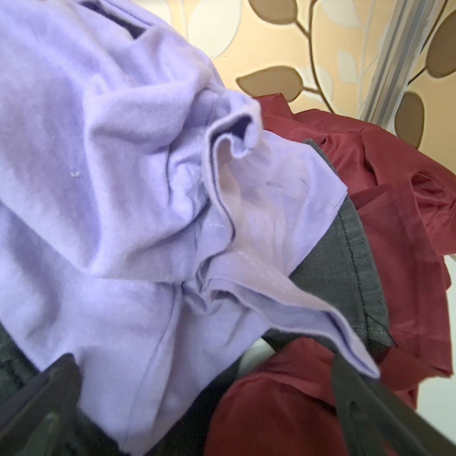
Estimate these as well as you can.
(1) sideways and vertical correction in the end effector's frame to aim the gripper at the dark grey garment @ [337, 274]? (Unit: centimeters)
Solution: right 10.2 centimeters / down 3.2 centimeters
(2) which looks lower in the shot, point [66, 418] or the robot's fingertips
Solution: point [66, 418]
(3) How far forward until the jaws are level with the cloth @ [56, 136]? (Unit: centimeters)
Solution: ~3.1 centimeters
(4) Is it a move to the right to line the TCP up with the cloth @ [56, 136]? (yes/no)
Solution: no
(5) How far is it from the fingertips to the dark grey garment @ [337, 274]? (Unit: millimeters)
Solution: ~141 millimeters
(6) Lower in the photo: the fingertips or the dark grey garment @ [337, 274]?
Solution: the fingertips
